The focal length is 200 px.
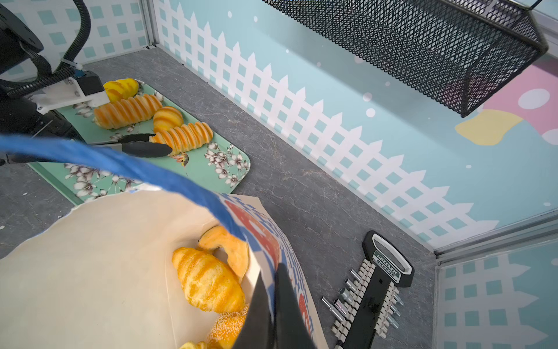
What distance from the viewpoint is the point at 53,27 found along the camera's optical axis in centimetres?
54.4

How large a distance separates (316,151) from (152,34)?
74.3 centimetres

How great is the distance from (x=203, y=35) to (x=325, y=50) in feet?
1.372

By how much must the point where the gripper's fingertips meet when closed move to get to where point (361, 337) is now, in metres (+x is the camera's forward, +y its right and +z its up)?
(0.273, 0.167, -0.251)

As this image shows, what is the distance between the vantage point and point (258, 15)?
1.654ft

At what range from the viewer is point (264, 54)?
0.550 m

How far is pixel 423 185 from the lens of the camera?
19.54 inches

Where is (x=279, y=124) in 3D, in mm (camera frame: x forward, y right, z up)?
(650, 18, 132)

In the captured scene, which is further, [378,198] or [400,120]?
[378,198]

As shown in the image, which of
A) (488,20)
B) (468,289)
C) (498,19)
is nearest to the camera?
(488,20)

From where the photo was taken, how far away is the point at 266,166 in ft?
1.788

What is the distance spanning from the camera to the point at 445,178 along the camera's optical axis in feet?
1.503

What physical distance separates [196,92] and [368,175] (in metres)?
0.584

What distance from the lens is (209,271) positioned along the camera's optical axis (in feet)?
0.897

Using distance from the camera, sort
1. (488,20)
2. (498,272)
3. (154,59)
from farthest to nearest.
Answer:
1. (154,59)
2. (498,272)
3. (488,20)

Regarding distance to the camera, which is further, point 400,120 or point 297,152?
point 297,152

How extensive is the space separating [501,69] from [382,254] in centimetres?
39.7

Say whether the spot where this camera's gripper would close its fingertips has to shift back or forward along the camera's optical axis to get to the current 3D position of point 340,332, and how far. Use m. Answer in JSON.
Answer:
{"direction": "forward", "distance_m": 0.272}

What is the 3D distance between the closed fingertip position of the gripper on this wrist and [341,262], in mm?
420

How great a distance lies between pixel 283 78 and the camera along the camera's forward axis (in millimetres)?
555

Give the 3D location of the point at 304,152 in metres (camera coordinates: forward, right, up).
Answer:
(0.651, 0.102, 0.044)

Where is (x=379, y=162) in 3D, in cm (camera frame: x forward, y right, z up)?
(52.7, 28.6, 1.1)

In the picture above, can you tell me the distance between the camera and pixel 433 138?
0.430 metres

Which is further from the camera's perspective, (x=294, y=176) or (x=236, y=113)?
(x=236, y=113)

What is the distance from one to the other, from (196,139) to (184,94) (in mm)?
210

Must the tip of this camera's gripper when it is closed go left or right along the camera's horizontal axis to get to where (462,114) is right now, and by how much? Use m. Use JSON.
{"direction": "right", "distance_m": 0.242}

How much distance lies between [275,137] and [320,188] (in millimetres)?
203
